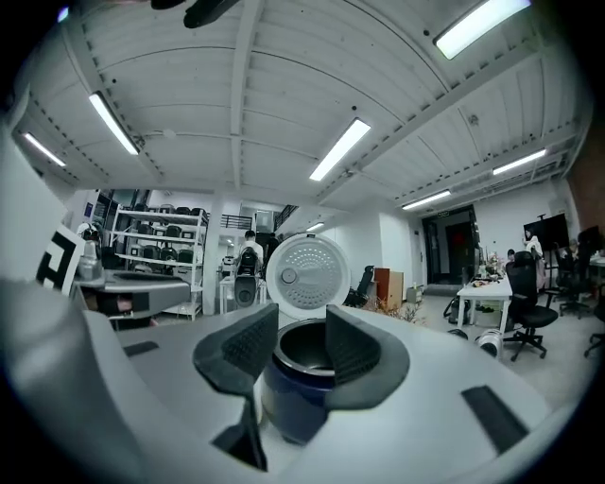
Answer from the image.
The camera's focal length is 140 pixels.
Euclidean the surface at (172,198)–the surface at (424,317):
30 feet
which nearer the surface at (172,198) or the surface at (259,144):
the surface at (259,144)
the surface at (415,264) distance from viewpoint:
12 feet
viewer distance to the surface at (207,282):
8 feet
